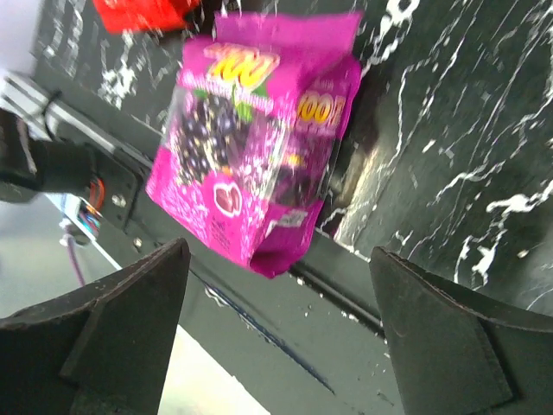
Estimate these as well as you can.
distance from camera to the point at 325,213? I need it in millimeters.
266 millimeters
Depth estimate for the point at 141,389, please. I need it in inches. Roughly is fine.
4 inches
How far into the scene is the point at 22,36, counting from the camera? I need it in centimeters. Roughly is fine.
55 centimeters
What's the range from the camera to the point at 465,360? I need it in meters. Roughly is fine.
0.07 meters
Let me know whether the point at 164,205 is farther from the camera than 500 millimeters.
no
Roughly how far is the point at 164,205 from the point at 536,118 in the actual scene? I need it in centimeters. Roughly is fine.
27 centimeters
